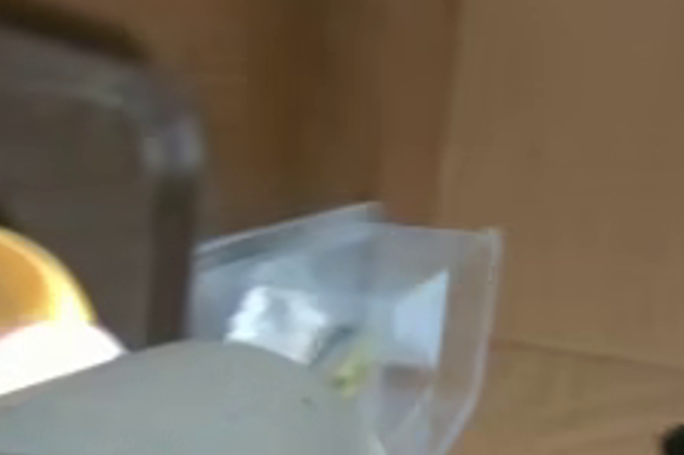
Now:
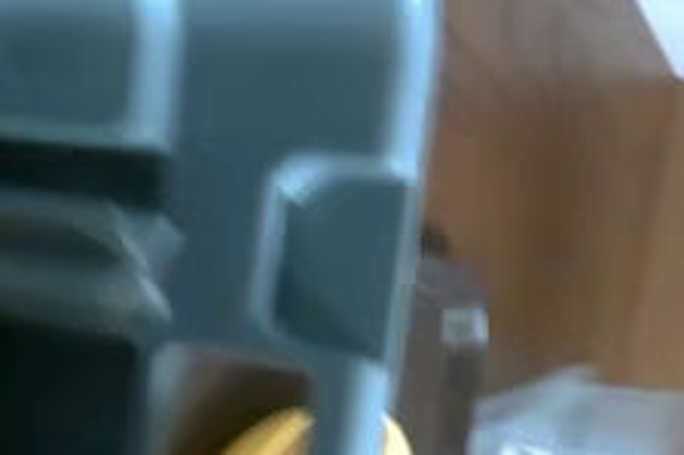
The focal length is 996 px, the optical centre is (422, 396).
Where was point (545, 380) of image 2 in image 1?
[310, 218]
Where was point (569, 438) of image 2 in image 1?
[331, 280]
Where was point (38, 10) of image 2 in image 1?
out of view
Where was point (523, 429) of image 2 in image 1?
[273, 270]
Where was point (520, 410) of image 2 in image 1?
[269, 250]
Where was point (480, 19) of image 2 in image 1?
out of view
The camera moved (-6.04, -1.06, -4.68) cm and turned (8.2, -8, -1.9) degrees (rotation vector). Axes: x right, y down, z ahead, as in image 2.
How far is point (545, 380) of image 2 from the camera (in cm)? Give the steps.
In image 1: (310, 218)
Lens distortion: small
Without the rotation = (310, 218) rotated by (-8.2, 8, 1.9) degrees = (454, 362)
Parallax in x = 454 - 545 = -91 px
Pixels from centre = 454 - 422 = 32 px
Depth = (focal length * move right - pixels from centre * move ahead) / parallax = (996 * (-6.04) - 32 * (-4.68)) / (-91) = (-6015.84 - (-149.76)) / (-91) = -5866.08 / (-91) = 64.5 cm
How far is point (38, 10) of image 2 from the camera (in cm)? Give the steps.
In image 1: out of view, so can't triangulate
Depth: about 15.8 cm
